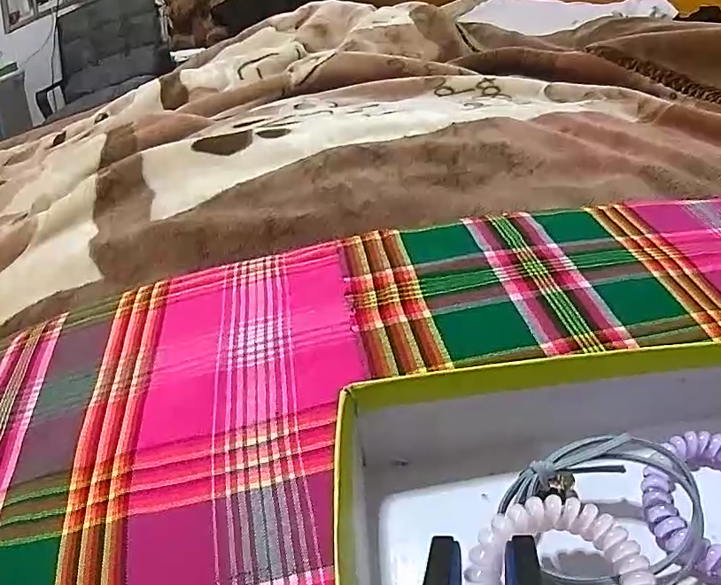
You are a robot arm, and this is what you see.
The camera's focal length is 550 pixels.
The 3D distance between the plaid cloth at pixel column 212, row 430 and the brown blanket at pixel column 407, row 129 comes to 20.1 inches.
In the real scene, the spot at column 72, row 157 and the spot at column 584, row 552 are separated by 35.0 inches, point to point.
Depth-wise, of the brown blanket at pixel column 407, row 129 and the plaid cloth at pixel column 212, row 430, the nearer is the plaid cloth.
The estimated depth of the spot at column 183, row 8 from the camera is 78.6 inches.
